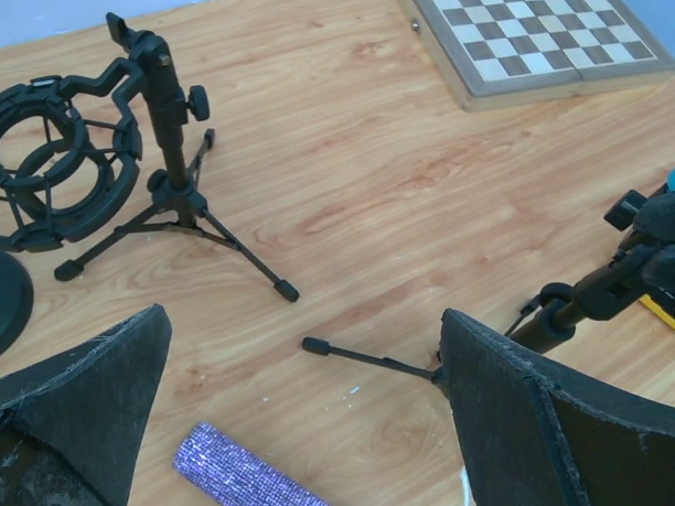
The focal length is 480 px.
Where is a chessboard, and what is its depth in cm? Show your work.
Position in the image: (523, 49)
Endpoints: (428, 52), (666, 52)
Size in the image = 666 - 428 = 238 px
True size ≈ 30.1 cm
Depth = focal length · true size / size in the image = 480 · 30.1 / 238 = 60.7 cm
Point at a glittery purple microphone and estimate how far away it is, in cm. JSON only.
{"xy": [257, 493], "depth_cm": 30.0}
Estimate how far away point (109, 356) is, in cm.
10.6
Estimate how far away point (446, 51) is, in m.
0.55
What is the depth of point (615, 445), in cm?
6.7
